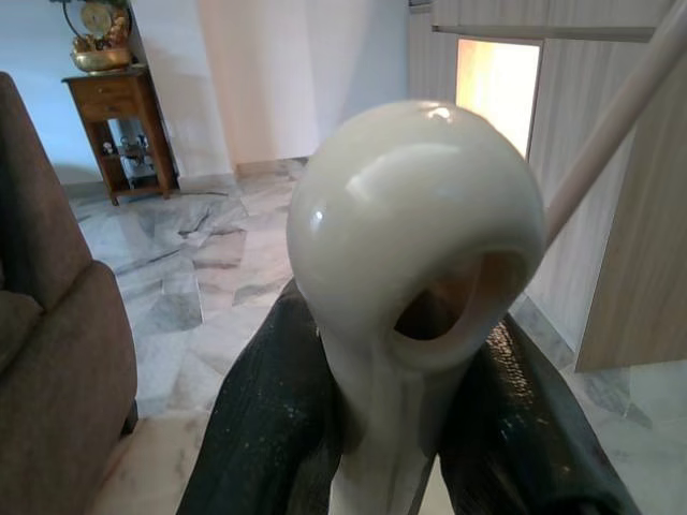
Prompt: distance from camera to the surface at [601, 305]?
Response: 105.8 centimetres

Prompt: distance from camera to the surface at [45, 314]?
Response: 78.8 centimetres

Prompt: distance from camera to the surface at [664, 335]?
Response: 112.4 centimetres

Prompt: distance from camera to the surface at [490, 363]?
Response: 6.9 centimetres

Prompt: distance from camera to the surface at [495, 374]?
Response: 6.7 centimetres

